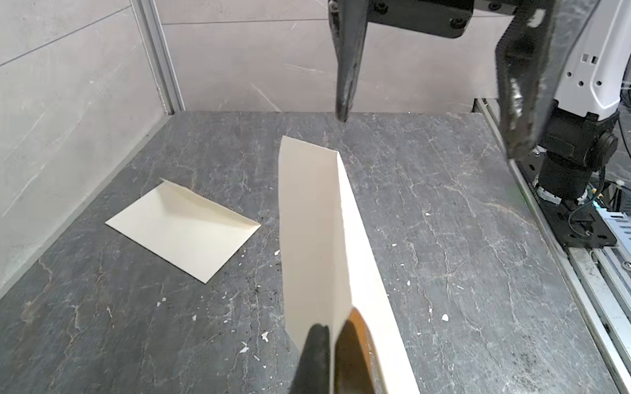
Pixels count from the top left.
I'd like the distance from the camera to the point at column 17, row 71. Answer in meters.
0.510 meters.
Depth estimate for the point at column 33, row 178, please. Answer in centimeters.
55.1 centimeters.
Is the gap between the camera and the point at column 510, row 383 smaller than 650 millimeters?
Yes.
